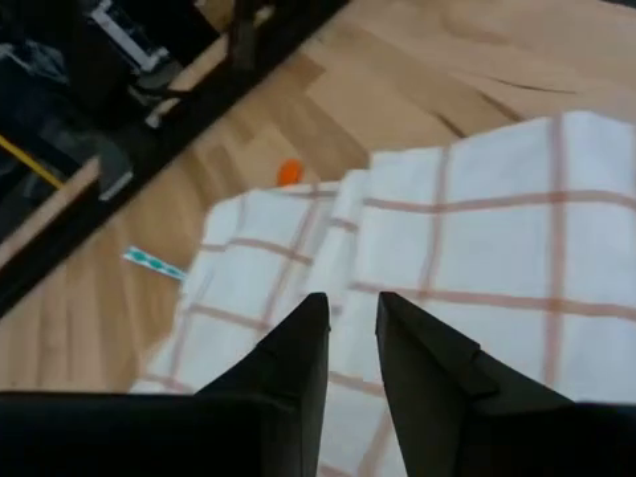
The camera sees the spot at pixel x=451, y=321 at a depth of 22.6 cm.
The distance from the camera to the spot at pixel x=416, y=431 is 7.6 cm.
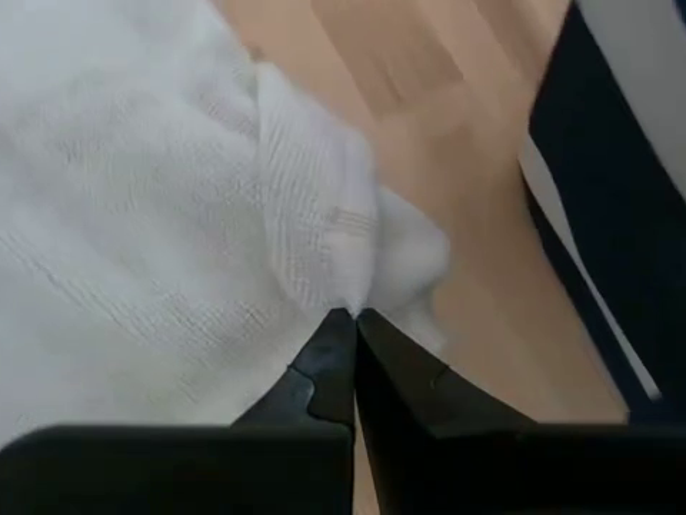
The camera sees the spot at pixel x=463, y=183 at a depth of 20.5 cm.
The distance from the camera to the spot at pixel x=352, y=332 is 9.1 cm.
